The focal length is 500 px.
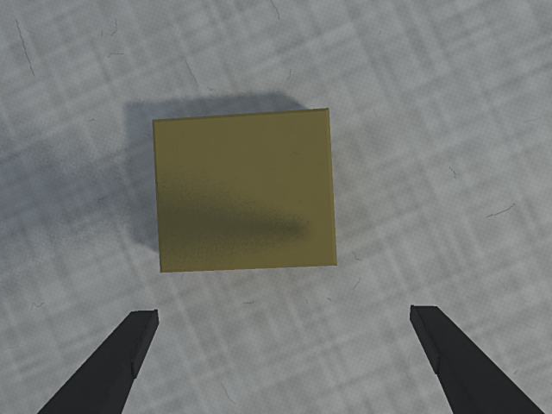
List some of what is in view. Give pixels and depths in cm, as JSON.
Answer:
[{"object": "block", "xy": [245, 191], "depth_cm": 18.0}]

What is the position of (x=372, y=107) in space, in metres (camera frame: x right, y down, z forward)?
(0.040, -0.041, 0.206)

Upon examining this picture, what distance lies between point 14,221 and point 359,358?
0.525 feet

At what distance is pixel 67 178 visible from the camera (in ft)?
0.710

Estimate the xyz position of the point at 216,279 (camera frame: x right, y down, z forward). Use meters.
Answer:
(-0.025, 0.031, 0.212)

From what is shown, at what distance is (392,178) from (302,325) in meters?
0.071

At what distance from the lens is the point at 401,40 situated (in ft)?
0.671

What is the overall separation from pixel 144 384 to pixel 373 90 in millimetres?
158

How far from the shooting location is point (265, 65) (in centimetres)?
20.9

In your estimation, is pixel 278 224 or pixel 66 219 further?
pixel 66 219

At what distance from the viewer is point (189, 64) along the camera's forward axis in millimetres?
212

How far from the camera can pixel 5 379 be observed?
0.721 ft

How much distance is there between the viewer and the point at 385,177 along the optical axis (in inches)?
8.10

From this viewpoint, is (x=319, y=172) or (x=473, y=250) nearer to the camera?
(x=319, y=172)

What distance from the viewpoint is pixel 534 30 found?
200 millimetres

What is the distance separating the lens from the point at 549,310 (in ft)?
0.659

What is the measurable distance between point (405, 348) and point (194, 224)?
0.101 meters
